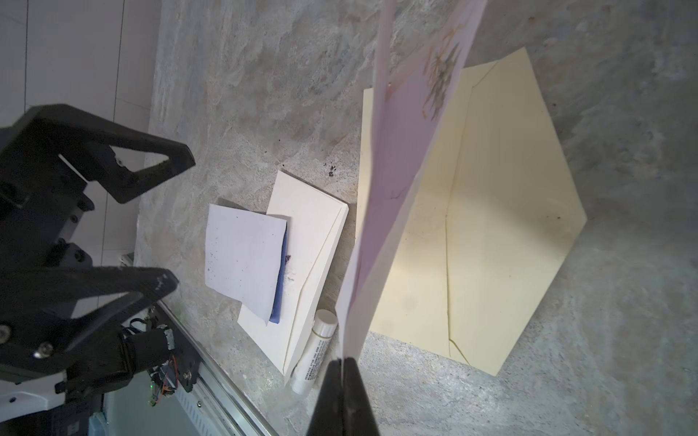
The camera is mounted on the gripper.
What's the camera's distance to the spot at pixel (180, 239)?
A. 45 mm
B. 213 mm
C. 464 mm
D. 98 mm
C

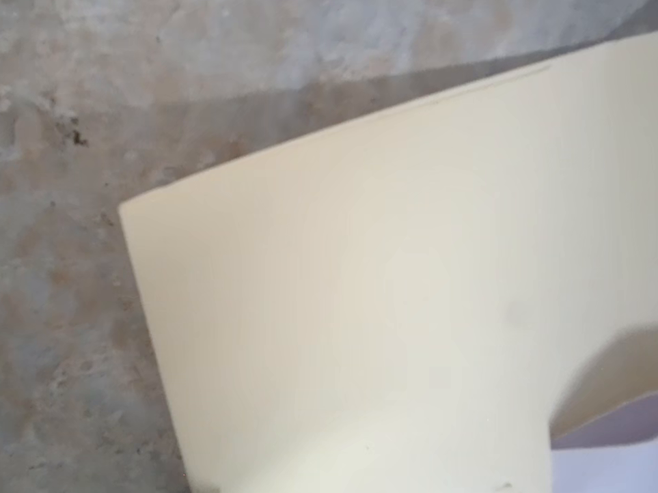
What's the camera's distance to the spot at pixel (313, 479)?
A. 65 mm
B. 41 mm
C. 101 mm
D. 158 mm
C

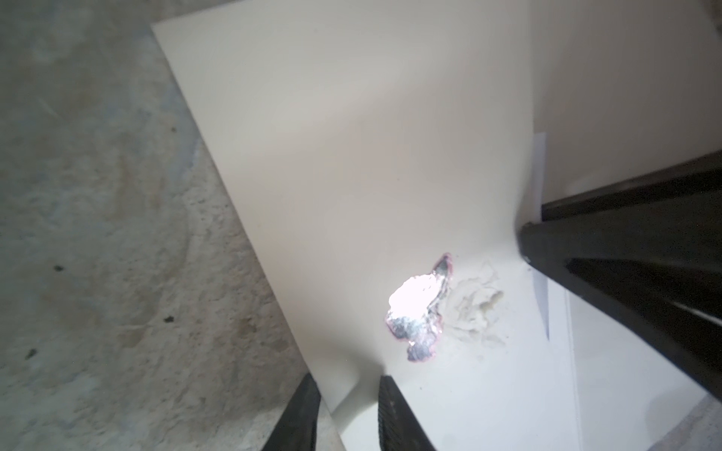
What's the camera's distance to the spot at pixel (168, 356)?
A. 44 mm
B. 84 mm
B

